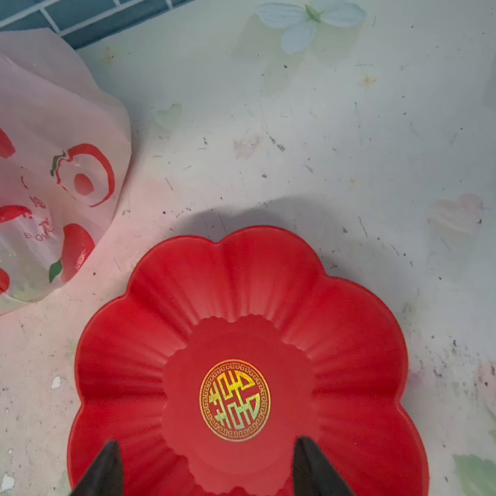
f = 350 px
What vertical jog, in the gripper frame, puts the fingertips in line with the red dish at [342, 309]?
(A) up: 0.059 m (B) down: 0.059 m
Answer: B
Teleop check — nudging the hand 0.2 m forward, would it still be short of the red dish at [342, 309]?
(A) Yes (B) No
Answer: B
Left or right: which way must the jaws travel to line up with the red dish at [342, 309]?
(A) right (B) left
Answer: A
